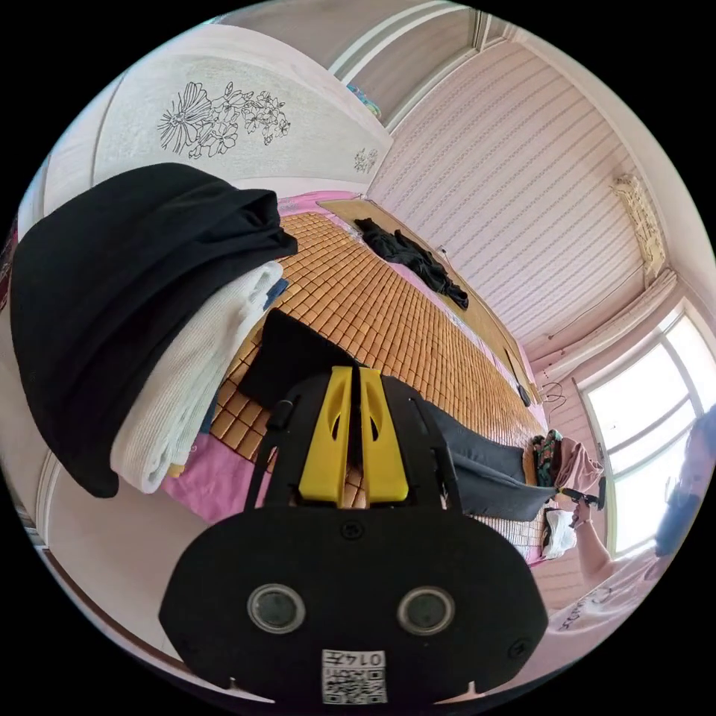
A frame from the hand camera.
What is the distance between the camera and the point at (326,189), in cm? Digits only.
111.6
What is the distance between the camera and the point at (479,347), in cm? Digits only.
122.1
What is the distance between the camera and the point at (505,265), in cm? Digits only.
179.6
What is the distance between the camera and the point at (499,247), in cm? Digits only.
169.8
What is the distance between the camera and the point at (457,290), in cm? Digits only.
139.5
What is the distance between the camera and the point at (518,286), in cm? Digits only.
186.8
